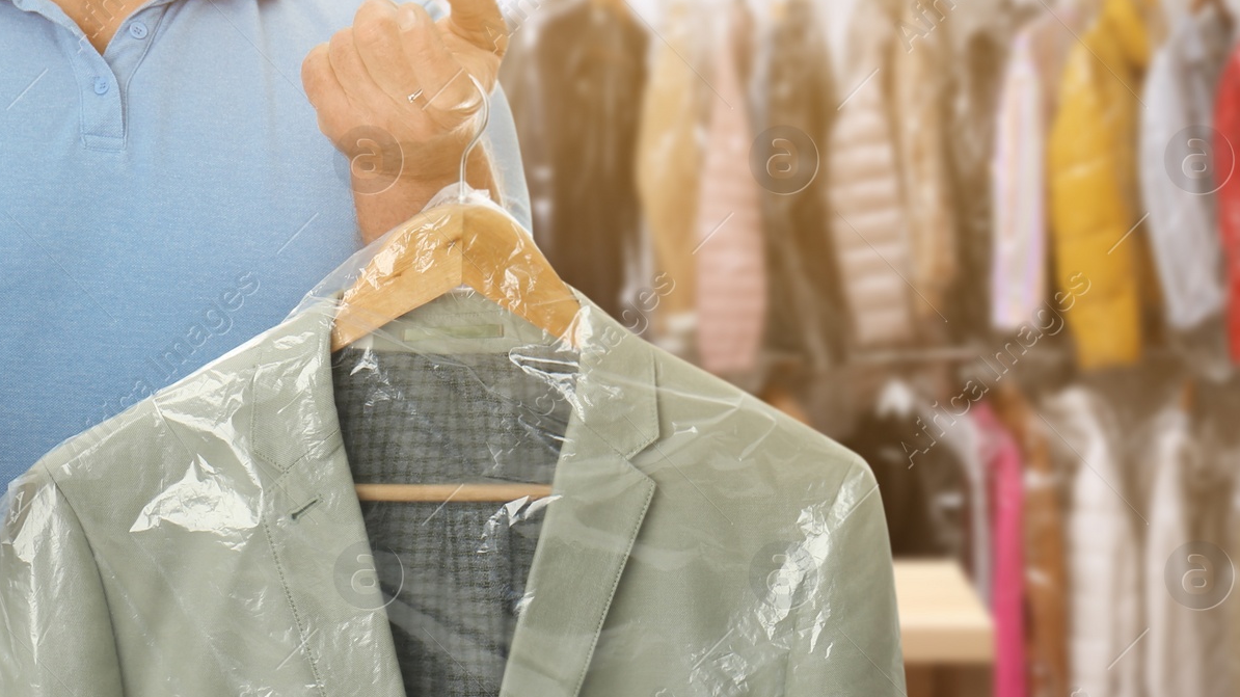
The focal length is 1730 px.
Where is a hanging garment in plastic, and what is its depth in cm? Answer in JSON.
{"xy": [1105, 178], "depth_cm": 314.1}
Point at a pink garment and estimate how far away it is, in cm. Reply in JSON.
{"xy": [730, 226], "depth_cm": 318.1}
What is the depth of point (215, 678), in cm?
150.1
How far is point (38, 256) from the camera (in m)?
1.713
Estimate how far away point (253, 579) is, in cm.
150.4
